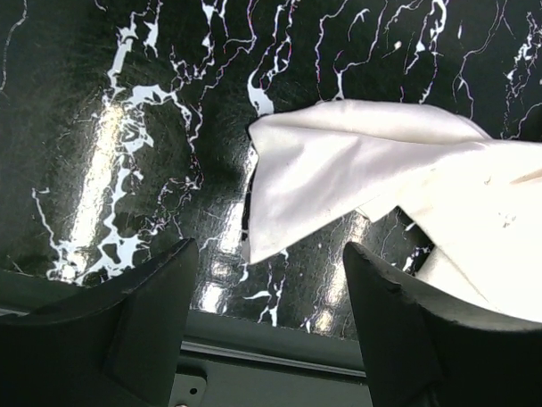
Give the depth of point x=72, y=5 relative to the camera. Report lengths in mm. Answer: 222 millimeters from the camera.
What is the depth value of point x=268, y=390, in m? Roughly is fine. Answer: Maybe 0.32 meters.
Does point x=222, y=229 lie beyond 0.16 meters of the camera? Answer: yep
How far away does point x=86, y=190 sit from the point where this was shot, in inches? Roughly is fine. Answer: About 10 inches from the camera.
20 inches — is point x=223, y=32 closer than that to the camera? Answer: yep
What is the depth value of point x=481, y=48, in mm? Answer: Roughly 296 millimeters from the viewpoint.
